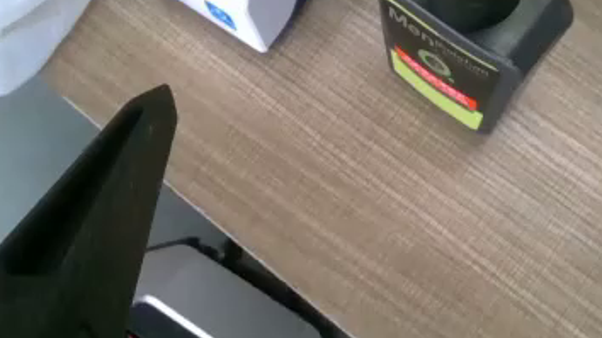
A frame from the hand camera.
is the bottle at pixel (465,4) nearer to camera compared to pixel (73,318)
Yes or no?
no
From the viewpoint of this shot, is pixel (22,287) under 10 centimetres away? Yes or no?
yes
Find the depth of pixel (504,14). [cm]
17.2 centimetres
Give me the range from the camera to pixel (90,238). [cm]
8.5 centimetres
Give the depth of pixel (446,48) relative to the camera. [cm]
19.9 centimetres
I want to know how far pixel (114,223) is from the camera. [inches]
3.7 inches
